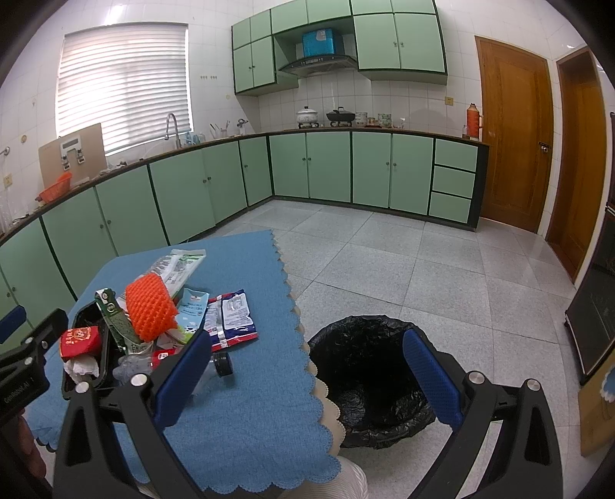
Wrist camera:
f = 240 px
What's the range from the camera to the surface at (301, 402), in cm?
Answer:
It's about 23.0 cm away.
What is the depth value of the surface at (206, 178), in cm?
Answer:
Maybe 173.9 cm.
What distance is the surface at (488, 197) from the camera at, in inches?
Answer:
Roughly 72.0 in from the viewpoint.
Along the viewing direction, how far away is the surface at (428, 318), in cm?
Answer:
Depth: 95.6 cm.
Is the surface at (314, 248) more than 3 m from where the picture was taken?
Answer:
no
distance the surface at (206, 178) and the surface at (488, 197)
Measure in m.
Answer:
~2.691 m
